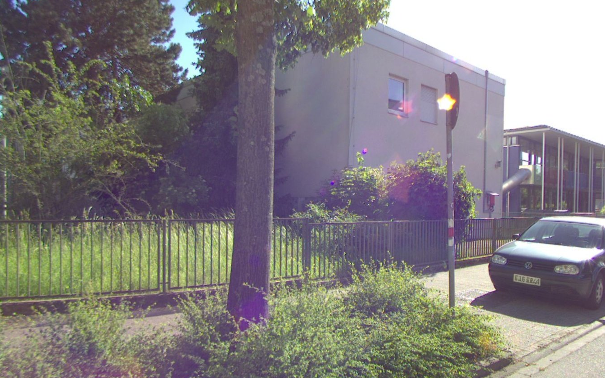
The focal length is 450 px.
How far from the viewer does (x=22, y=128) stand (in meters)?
8.74

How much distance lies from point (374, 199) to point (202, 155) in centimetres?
556

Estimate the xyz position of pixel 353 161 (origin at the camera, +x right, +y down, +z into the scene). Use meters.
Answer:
(1.82, -0.94, 16.27)

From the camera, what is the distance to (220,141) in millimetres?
13854

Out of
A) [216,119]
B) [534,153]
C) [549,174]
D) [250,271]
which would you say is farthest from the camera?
[534,153]

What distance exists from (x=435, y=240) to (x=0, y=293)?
9.66m

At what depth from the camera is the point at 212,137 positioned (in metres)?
13.6

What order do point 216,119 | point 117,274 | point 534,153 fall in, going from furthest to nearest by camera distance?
point 534,153 → point 216,119 → point 117,274

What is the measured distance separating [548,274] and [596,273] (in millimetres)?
775

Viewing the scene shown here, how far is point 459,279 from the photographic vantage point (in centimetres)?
931

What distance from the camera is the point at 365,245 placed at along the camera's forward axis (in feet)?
30.0

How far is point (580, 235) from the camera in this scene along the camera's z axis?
9758 mm

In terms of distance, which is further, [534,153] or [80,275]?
[534,153]

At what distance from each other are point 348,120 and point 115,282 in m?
11.3

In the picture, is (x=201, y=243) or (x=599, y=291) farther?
(x=201, y=243)

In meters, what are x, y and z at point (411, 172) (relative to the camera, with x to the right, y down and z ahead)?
(2.92, -0.43, 12.04)

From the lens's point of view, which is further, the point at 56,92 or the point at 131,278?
the point at 56,92

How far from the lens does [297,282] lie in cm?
768

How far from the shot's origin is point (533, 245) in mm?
7857

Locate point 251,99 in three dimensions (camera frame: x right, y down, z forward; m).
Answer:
(-0.39, -0.65, 3.44)

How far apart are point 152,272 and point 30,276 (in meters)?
1.69

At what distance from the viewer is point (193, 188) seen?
1294cm

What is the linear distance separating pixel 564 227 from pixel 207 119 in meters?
10.7
